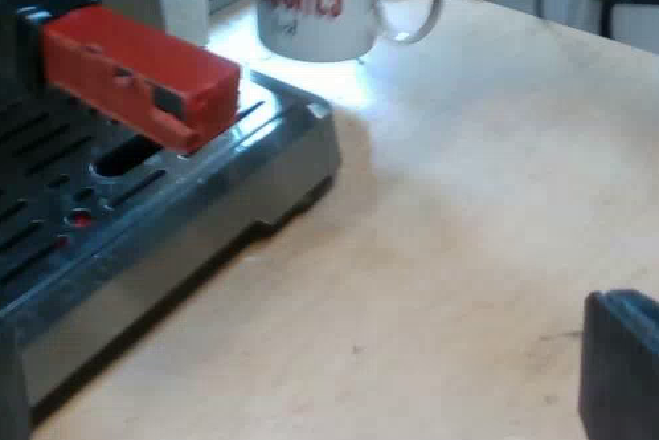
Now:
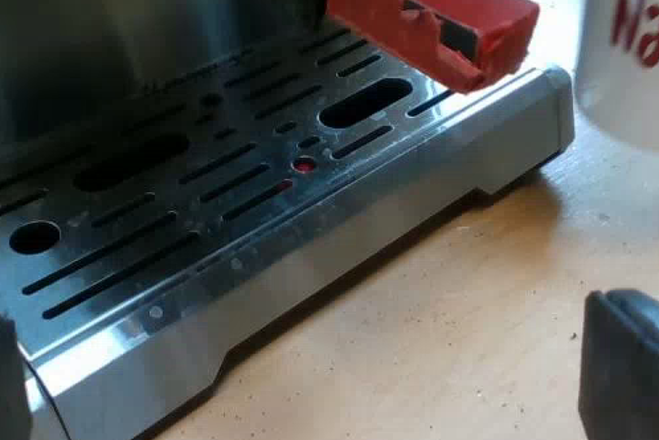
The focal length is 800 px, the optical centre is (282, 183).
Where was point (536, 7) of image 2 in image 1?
[238, 68]
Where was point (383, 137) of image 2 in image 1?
[157, 181]
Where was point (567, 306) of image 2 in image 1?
[350, 321]
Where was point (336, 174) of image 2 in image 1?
[113, 224]
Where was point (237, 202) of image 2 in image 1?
[10, 266]
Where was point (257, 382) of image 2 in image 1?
out of view
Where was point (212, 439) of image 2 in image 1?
out of view
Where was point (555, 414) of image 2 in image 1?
[344, 427]
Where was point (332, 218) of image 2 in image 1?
[113, 269]
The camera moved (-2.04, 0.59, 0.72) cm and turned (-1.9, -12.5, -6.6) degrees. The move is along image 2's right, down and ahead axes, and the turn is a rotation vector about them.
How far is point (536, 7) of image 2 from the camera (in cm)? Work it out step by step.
Match in image 1: (238, 68)
Lens distortion: small
With the camera's turn undone = (238, 68) rotated by (1.9, 12.5, 6.6) degrees = (429, 45)
Parallax in x = 429 - 536 = -107 px
Pixels from centre = 429 - 282 = 147 px
Depth = (focal length * move right - pixels from centre * move ahead) / parallax = (800 * (-2.04) - 147 * 0.72) / (-107) = (-1632 - 105.84) / (-107) = -1737.84 / (-107) = 16.2 cm
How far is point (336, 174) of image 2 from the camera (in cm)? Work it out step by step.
Match in image 1: (113, 224)
Lens distortion: small
With the camera's turn undone = (113, 224) rotated by (1.9, 12.5, 6.6) degrees = (288, 187)
Parallax in x = 288 - 336 = -48 px
Pixels from centre = 288 - 282 = 6 px
Depth = (focal length * move right - pixels from centre * move ahead) / parallax = (800 * (-2.04) - 6 * 0.72) / (-48) = (-1632 - 4.32) / (-48) = -1636.32 / (-48) = 34.1 cm
